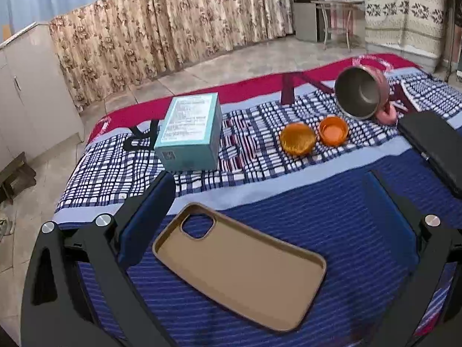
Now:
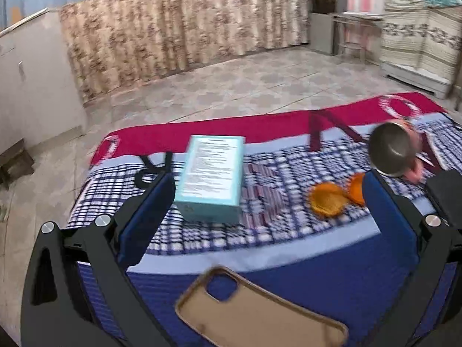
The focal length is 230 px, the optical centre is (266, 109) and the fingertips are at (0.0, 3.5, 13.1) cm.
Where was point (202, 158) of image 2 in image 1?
[180, 112]
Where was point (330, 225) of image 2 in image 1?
[302, 163]
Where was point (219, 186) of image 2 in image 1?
[194, 130]
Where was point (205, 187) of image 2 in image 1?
[182, 133]
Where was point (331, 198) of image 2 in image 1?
[301, 138]
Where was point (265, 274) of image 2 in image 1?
[240, 209]
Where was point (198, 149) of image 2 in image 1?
[177, 106]
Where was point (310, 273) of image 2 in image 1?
[284, 207]
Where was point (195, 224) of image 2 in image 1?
[175, 173]
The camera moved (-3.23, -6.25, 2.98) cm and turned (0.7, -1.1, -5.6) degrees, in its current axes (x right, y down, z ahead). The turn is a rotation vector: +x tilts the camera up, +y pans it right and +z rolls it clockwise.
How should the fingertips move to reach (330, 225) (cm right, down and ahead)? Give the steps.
Match in image 1: (302, 163)
Lens distortion: too large to triangulate
Estimated depth: about 23.5 cm
Right of the camera: about 7.4 cm
Down from the camera: about 13.5 cm
Offset = (right, down, depth) - fingertips = (7.4, 13.5, 23.5) - (0.0, 3.5, 13.1) = (7.4, 10.0, 10.4) cm
Between the fingers? no
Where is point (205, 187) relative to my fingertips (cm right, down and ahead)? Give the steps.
Match in image 1: (182, 133)
Lens distortion: too large to triangulate
Estimated depth: about 23.1 cm
Right of the camera: about -6.6 cm
Down from the camera: about 8.5 cm
Offset = (right, down, depth) - fingertips = (-6.6, 8.5, 23.1) - (0.0, 3.5, 13.1) = (-6.6, 5.0, 10.0) cm
Between the fingers? no
